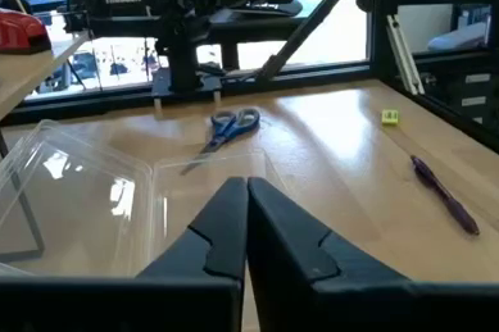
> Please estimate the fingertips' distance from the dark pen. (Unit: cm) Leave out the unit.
39.8
